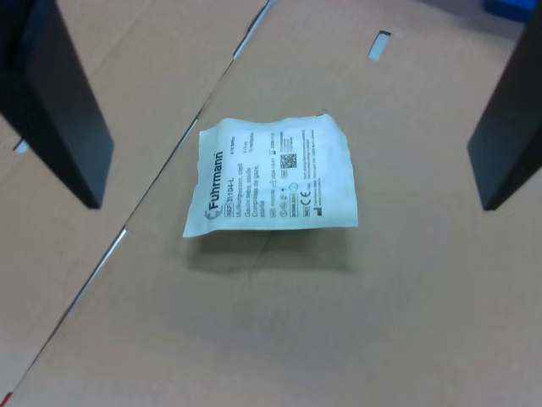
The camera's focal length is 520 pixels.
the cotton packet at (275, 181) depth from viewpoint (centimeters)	26.0
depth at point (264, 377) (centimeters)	24.2
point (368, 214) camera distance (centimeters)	28.6
